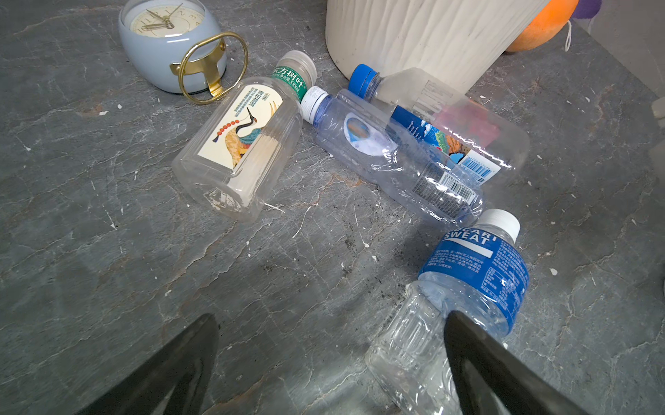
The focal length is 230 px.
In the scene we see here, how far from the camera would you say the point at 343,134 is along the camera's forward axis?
0.21 meters

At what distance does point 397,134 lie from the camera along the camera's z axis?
0.20 m

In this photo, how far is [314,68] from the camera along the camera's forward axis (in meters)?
0.24

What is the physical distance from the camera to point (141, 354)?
15.4 cm

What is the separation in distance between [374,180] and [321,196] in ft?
0.17

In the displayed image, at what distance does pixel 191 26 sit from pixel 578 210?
45.5 cm

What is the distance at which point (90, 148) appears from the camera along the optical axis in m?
0.20

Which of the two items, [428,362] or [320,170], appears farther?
[320,170]

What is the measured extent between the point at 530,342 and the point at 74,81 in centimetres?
48.2

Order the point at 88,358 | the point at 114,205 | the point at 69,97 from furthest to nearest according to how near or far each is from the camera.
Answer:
the point at 69,97
the point at 114,205
the point at 88,358

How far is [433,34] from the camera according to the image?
0.21 meters

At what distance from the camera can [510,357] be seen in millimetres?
66

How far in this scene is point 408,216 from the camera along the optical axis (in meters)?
0.23

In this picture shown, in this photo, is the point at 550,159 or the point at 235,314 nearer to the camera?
the point at 235,314

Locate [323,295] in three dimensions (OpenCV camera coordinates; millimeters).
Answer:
(-7, 75, 188)

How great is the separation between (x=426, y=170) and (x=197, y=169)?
0.17 metres

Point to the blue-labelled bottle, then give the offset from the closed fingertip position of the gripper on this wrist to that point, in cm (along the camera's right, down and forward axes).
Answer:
[475,265], offset (9.6, -0.7, 6.1)

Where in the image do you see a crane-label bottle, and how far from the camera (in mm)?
(237, 144), 162 mm

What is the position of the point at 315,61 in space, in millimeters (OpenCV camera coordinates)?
(-22, -163, 302)
